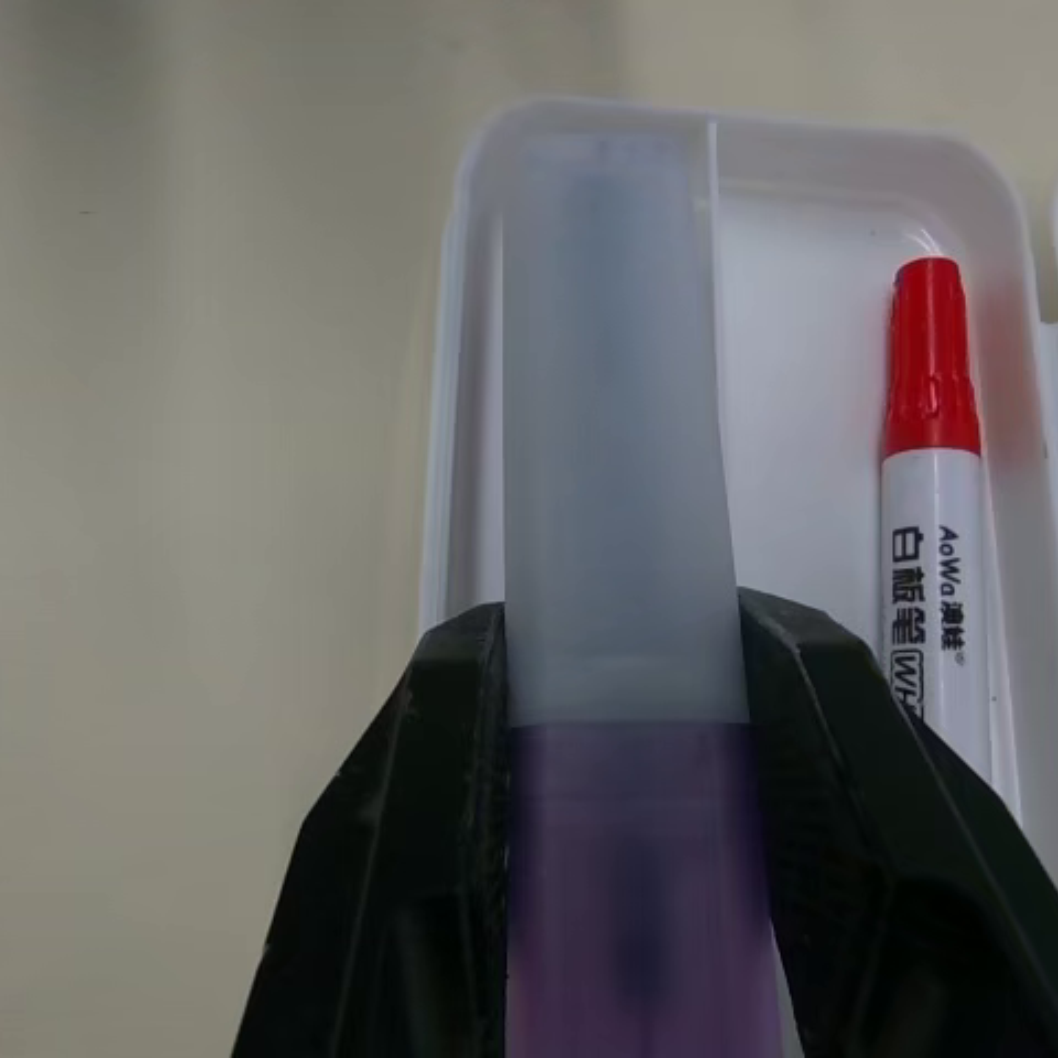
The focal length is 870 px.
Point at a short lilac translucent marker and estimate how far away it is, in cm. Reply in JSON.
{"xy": [642, 957], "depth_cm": 7.9}
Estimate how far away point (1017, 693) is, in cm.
13.4
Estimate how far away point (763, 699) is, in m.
0.081
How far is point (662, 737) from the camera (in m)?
0.083
